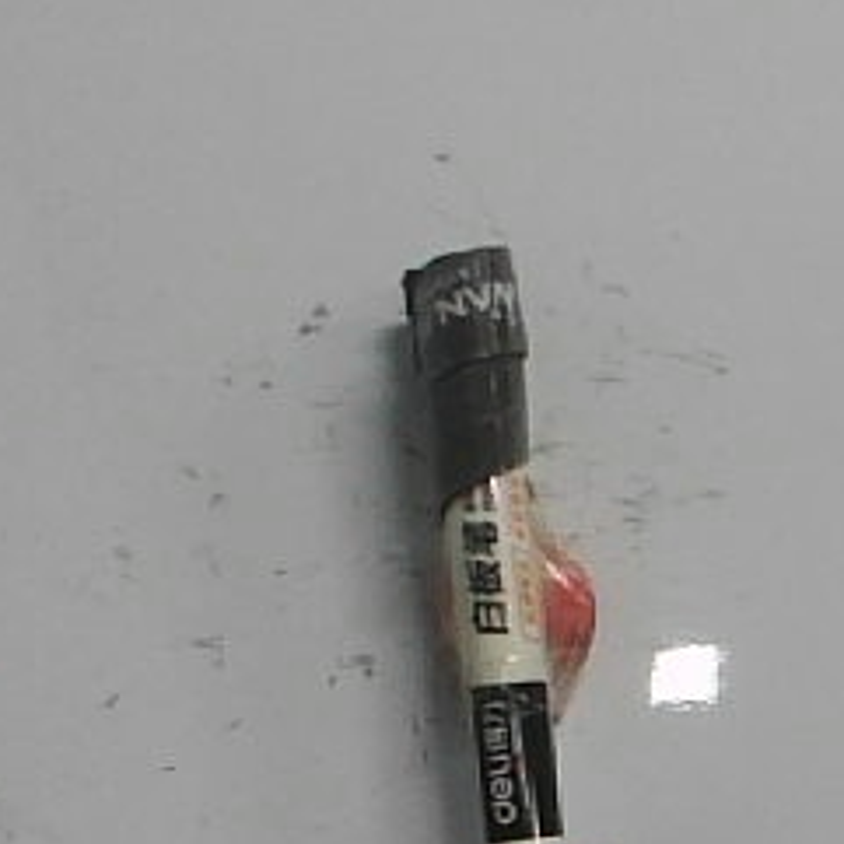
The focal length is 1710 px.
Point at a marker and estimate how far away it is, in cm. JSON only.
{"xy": [464, 299], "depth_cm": 30.6}
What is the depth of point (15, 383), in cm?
33.2
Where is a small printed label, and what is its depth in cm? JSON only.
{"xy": [509, 709], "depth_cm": 30.3}
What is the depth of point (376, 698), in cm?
32.6
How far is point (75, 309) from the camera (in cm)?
33.3
